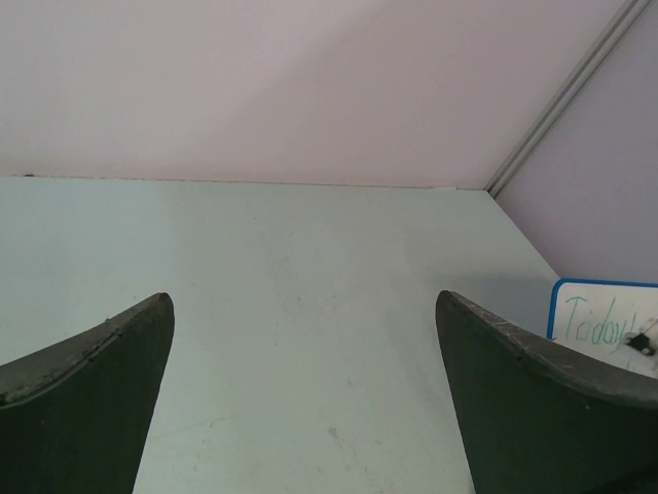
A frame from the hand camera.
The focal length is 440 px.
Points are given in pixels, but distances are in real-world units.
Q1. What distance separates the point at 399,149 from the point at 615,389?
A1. A string stretched from the point at 399,149 to the point at 615,389 would measure 81.2 cm.

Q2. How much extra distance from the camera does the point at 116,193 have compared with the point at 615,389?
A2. From the viewpoint, the point at 116,193 is farther than the point at 615,389 by approximately 55.9 cm.

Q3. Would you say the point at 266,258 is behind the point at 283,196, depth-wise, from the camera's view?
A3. no

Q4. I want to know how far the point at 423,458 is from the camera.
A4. In this image, the depth of the point at 423,458 is roughly 52.2 cm.

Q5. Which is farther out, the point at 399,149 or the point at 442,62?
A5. Between the point at 399,149 and the point at 442,62, the greater distance from the camera belongs to the point at 399,149.

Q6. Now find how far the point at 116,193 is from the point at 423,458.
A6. The 3D distance between the point at 423,458 and the point at 116,193 comes to 54.2 cm.

